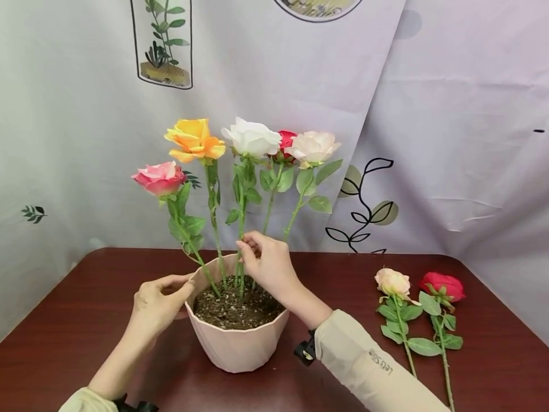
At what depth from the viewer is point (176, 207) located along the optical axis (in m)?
0.40

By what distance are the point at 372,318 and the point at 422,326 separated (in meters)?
0.10

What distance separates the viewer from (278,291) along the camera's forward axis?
1.168ft

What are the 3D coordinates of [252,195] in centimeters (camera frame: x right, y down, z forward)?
(-3.6, -1.9, 43.0)

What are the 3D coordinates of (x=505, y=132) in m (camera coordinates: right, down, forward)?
(0.430, -0.151, 0.499)

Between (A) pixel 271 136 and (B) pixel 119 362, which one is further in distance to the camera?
(A) pixel 271 136

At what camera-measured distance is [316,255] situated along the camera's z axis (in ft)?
2.40

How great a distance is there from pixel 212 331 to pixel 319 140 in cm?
34.0

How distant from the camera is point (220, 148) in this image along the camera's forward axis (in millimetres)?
423

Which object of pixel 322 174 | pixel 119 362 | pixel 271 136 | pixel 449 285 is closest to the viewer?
pixel 119 362

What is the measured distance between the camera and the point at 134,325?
0.32 m

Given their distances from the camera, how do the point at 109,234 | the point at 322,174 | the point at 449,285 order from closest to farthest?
the point at 322,174 → the point at 449,285 → the point at 109,234

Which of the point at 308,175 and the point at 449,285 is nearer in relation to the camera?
the point at 308,175

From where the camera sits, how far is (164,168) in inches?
14.67

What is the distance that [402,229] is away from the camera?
0.68m

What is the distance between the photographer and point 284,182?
0.47 meters

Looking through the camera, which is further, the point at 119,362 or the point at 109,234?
the point at 109,234

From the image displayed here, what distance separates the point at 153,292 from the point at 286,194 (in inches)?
14.84

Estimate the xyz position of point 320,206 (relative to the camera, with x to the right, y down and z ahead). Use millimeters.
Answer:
(80, 0, 460)

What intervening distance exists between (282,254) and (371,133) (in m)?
0.35

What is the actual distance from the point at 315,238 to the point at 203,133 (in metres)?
0.44

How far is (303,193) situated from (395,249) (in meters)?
0.43

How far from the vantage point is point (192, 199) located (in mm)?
629
